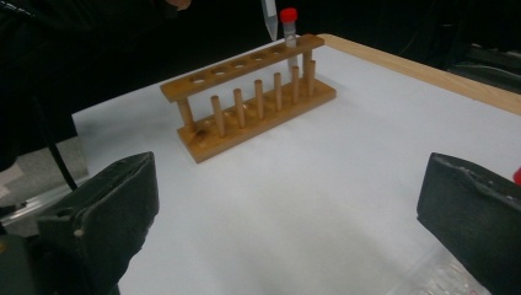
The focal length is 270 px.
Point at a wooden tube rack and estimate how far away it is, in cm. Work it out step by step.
Position in the image: (210, 134)
Edge pixels: (183, 122), (313, 71)
Span in the image = sqrt((313 - 183)^2 + (122 - 71)^2) = 140 px
Actual span ≈ 19.6 cm
Depth = focal length * actual span / span in the image = 270 * 19.6 / 140 = 37.8 cm
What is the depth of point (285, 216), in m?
0.270
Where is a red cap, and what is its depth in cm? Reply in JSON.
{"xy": [288, 12], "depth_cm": 34.9}
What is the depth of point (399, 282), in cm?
21.5
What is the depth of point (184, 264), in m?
0.240
